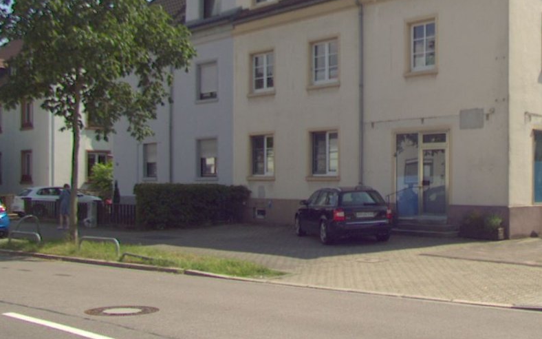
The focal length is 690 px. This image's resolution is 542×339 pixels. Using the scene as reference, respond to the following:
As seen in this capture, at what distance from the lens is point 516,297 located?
31.1ft

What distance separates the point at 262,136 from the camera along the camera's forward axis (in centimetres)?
2513

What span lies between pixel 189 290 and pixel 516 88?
10.9 meters

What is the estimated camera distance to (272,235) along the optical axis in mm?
21012

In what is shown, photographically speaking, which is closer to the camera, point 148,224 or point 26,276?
point 26,276

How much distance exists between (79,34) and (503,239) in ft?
37.0

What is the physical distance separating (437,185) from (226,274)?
8.45 metres

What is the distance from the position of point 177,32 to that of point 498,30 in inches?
331

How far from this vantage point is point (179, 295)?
1023 cm

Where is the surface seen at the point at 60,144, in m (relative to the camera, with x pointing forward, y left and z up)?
(39.67, 11.37, 1.33)

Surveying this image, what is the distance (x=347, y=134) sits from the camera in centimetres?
2183

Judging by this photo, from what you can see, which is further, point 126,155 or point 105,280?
point 126,155

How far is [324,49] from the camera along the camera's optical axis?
78.2 feet

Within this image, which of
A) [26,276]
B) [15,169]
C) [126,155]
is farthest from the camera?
[15,169]

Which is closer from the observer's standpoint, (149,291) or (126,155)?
(149,291)

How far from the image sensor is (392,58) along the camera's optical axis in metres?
20.4

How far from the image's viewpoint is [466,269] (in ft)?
41.6

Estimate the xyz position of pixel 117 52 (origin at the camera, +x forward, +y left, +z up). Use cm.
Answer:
(1599, 337, 255)

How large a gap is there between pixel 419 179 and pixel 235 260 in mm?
7697

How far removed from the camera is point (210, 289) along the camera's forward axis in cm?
1099

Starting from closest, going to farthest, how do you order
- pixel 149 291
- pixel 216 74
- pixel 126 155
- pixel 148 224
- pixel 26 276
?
pixel 149 291 → pixel 26 276 → pixel 148 224 → pixel 216 74 → pixel 126 155

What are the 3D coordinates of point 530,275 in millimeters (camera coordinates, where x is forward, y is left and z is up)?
(11604, -4578, -1830)

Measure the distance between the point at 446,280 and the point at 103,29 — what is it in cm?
996
